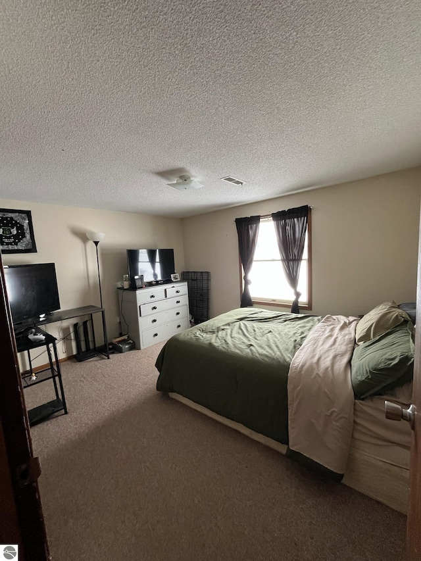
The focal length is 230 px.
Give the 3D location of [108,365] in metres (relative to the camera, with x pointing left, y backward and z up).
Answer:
(1.42, -3.14, -1.19)

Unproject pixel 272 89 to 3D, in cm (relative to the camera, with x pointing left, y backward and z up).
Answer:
(-34, -122, 103)

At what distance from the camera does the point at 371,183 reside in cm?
281

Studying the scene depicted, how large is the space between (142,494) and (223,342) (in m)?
1.21

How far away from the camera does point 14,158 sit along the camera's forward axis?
1.80 m

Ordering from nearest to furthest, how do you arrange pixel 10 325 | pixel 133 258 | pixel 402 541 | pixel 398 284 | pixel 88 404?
pixel 10 325, pixel 402 541, pixel 88 404, pixel 398 284, pixel 133 258

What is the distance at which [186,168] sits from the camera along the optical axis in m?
2.21

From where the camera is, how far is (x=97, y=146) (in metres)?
1.72

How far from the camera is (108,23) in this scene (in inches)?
33.3

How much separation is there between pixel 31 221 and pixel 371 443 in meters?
4.16

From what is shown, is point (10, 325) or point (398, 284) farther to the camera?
point (398, 284)

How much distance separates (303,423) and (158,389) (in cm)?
146

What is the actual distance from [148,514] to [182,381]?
3.12ft

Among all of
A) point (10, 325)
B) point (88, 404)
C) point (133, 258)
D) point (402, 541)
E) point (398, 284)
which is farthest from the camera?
point (133, 258)

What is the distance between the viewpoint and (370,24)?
89cm

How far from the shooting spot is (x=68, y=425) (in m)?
2.04

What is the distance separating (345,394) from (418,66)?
1783 millimetres

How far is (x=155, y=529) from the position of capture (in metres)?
1.25

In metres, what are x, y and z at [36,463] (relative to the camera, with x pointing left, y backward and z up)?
(0.38, -0.50, -0.41)

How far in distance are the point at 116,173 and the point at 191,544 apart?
2793mm

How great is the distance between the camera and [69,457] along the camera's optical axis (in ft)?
5.65

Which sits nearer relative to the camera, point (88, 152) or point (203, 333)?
point (88, 152)

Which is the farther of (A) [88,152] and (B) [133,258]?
(B) [133,258]
